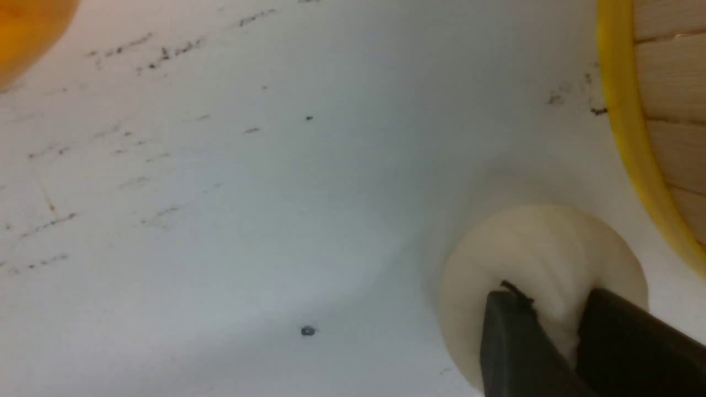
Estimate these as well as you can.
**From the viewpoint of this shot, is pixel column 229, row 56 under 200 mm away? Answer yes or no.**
Yes

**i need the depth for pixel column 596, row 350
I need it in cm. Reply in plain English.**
From where the picture was taken, pixel column 596, row 350 is about 10.2 cm away.

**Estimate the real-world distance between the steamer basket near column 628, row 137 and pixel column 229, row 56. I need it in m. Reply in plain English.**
The vector from the steamer basket near column 628, row 137 to pixel column 229, row 56 has a length of 0.107 m.

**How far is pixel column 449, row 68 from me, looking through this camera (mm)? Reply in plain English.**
Pixel column 449, row 68 is at a depth of 134 mm.

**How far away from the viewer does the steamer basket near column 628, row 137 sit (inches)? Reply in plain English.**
The camera is separated from the steamer basket near column 628, row 137 by 5.2 in.

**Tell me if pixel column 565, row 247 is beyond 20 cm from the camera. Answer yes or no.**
No

